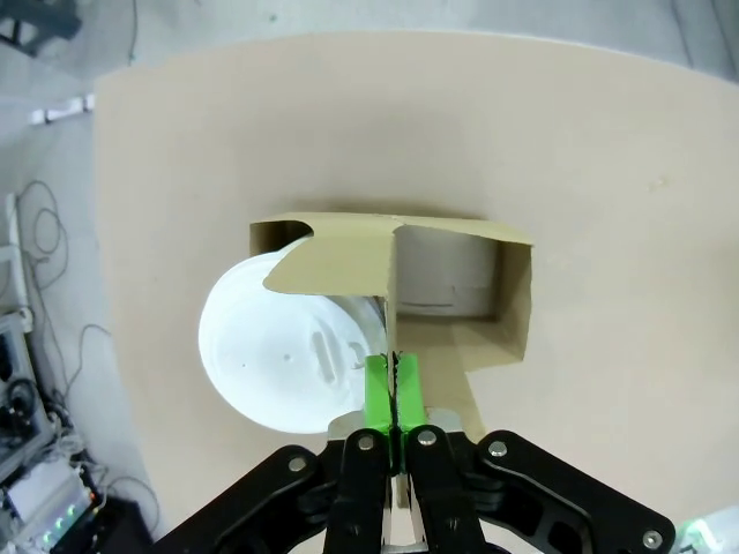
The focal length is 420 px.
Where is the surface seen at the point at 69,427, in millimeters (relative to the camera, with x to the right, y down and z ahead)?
(-1484, 716, 1611)

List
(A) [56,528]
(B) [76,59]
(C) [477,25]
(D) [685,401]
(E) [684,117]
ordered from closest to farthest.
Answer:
(E) [684,117]
(D) [685,401]
(C) [477,25]
(B) [76,59]
(A) [56,528]

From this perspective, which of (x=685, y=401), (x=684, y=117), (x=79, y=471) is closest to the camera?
(x=684, y=117)

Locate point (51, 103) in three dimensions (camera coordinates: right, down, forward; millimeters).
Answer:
(-1351, -764, 1290)

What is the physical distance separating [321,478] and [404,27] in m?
1.288

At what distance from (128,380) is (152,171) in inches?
9.62

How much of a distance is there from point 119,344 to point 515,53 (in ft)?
1.690

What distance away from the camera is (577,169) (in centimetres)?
34.4

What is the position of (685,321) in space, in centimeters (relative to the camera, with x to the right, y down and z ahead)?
(34.5, 4.2, 36.4)

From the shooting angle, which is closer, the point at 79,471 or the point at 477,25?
the point at 477,25

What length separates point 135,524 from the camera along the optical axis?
62.47 inches

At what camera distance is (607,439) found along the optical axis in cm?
40.1

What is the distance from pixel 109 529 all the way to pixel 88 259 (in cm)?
123.1

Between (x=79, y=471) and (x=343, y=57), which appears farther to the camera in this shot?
(x=79, y=471)

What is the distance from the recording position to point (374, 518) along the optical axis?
0.271 feet

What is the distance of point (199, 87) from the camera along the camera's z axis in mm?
354

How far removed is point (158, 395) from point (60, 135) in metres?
1.543

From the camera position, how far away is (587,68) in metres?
0.320

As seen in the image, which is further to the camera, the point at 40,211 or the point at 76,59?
the point at 40,211

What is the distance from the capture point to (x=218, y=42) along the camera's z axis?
117.8 cm

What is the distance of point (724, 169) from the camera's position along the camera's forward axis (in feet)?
1.060

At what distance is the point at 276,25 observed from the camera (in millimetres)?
1144

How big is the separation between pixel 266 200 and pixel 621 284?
35.4 cm
